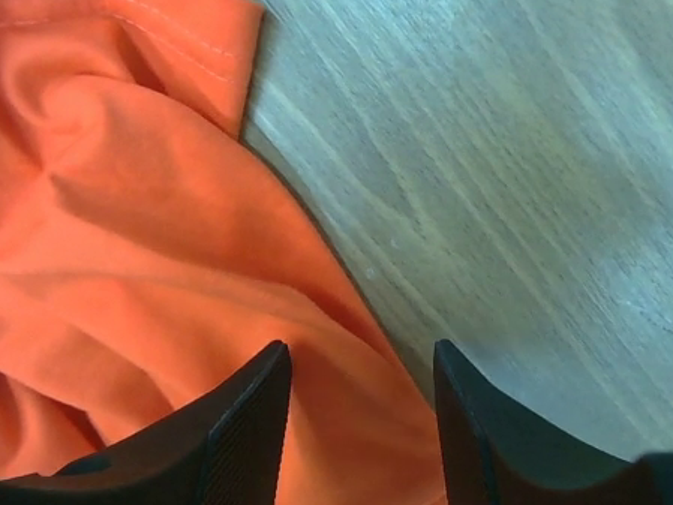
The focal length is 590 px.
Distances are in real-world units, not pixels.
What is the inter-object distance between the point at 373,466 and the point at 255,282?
6.0 cm

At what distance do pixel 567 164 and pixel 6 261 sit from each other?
0.475ft

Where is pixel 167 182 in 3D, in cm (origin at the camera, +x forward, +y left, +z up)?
(15.8, 4.4, 1.8)

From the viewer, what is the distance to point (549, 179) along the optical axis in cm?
14.9

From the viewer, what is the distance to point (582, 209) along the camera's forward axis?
14.8 centimetres

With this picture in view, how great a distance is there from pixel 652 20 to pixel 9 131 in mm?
161

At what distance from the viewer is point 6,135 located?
15.7 cm

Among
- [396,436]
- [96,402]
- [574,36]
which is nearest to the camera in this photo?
[574,36]

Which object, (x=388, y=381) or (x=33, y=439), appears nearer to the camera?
(x=388, y=381)

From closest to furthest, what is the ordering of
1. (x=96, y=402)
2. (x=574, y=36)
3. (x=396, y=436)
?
(x=574, y=36), (x=396, y=436), (x=96, y=402)

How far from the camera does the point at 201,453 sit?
0.269 feet

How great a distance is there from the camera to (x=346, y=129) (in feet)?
0.525

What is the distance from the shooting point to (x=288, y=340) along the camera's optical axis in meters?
0.157

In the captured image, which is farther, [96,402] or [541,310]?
[96,402]

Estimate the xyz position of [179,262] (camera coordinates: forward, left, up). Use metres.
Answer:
(0.155, 0.040, -0.003)

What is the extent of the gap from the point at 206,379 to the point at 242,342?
0.016 meters

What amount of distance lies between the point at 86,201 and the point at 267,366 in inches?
2.63

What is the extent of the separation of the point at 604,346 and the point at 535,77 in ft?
0.242

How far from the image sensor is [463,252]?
15.9 centimetres

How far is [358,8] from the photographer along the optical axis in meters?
0.152

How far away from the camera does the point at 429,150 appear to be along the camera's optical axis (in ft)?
0.510

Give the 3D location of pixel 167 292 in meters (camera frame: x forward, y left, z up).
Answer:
(0.163, 0.046, -0.011)

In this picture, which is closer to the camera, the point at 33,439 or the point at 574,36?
the point at 574,36
